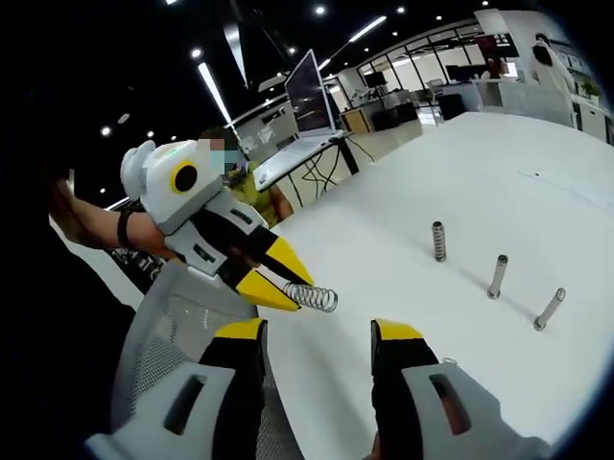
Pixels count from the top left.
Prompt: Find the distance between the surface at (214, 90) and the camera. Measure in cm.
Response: 294.8 centimetres.

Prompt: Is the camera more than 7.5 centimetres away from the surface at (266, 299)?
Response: Yes

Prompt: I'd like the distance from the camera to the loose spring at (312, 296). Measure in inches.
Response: Around 5.5 inches.

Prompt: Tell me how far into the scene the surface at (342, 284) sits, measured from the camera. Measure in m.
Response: It's about 0.289 metres away.

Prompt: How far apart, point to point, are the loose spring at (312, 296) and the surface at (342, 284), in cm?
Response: They're about 15.8 centimetres apart.

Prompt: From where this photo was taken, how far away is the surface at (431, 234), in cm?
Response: The depth is 27.6 centimetres.

